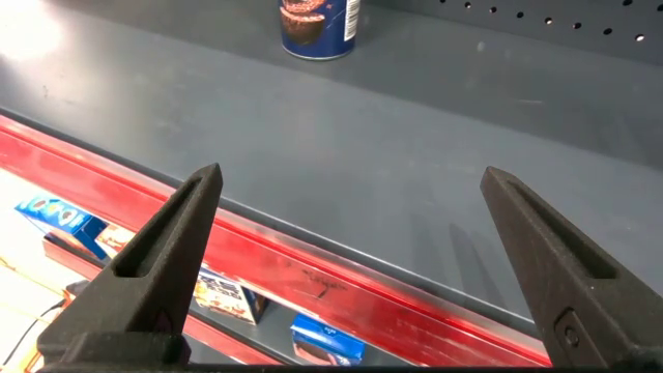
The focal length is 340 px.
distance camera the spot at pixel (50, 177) Around 25.4 cm.
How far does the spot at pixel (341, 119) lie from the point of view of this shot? It's 26.7 cm away.
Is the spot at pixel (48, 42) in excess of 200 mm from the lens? Yep.
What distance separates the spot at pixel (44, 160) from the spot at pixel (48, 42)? Best guess: 15.8 cm.
